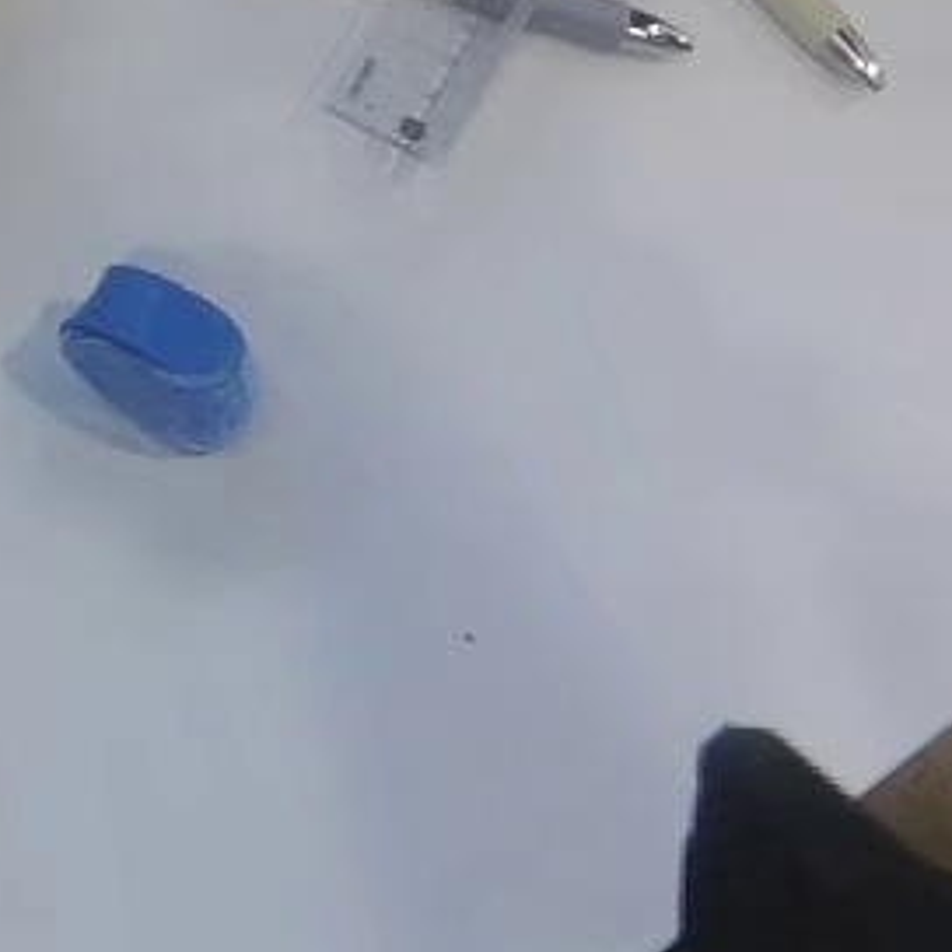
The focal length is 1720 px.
Give me the range from the camera to the blue sharpener.
(a) 50cm (b) 33cm (c) 78cm (d) 21cm
=> b
How wide is the blue sharpener from the gripper's point of view?
(a) 4cm (b) 7cm
=> a
